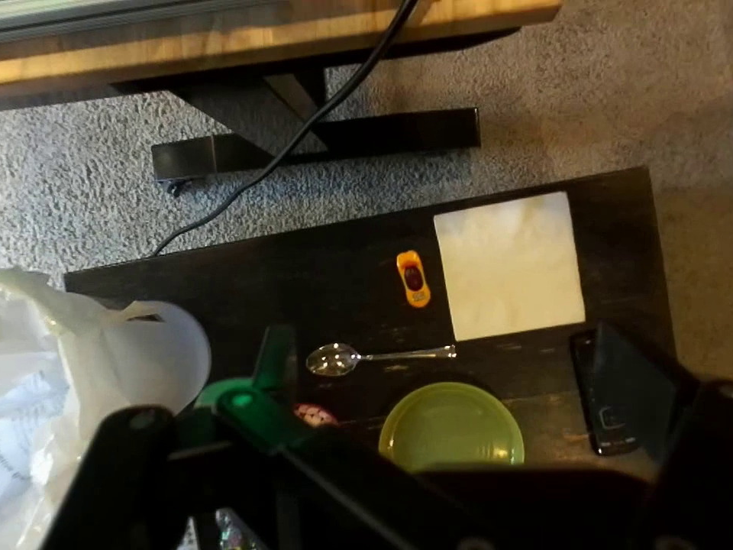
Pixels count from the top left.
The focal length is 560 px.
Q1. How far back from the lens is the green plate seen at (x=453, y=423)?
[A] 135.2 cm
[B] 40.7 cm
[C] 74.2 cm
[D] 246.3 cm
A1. C

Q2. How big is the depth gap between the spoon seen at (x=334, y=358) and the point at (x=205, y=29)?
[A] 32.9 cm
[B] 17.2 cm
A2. A

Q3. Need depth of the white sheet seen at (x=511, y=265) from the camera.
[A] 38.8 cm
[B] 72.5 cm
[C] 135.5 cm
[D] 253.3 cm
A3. B

